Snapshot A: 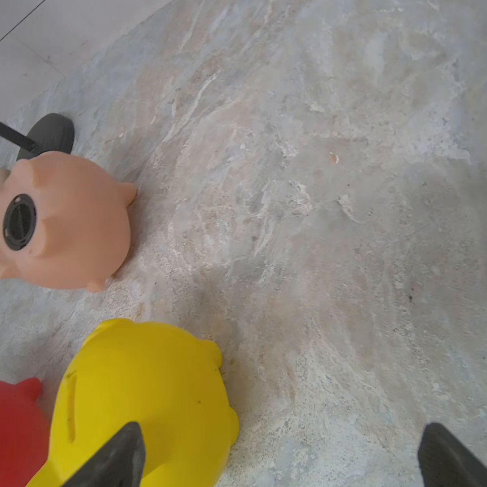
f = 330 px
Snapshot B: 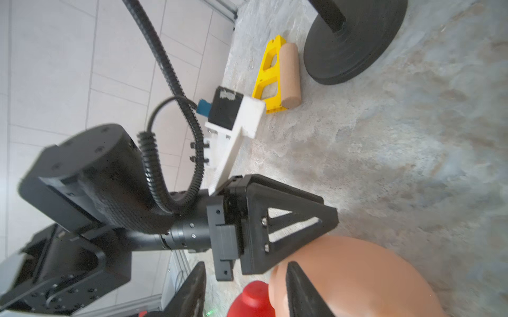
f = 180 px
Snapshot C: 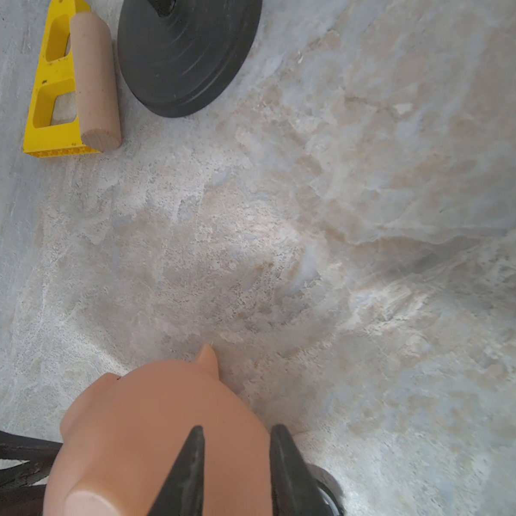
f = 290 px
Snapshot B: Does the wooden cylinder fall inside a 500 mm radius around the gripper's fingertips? Yes.
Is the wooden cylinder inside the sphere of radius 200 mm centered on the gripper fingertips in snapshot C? No.
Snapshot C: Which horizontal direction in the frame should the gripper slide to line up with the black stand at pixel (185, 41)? Left.
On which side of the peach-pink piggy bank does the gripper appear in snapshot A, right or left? Right.
